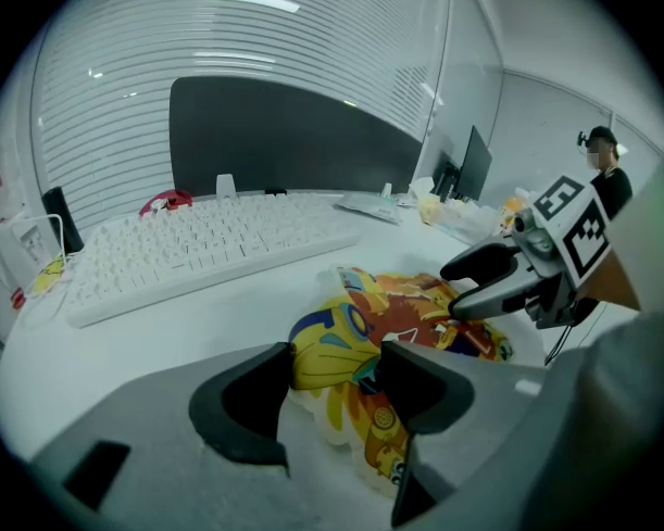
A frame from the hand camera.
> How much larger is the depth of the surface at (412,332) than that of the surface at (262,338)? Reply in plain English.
Estimated 2.2 centimetres.
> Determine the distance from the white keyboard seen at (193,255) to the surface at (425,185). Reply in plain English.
~72.3 centimetres
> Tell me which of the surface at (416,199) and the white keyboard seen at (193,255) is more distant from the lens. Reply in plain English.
I'd go with the surface at (416,199).
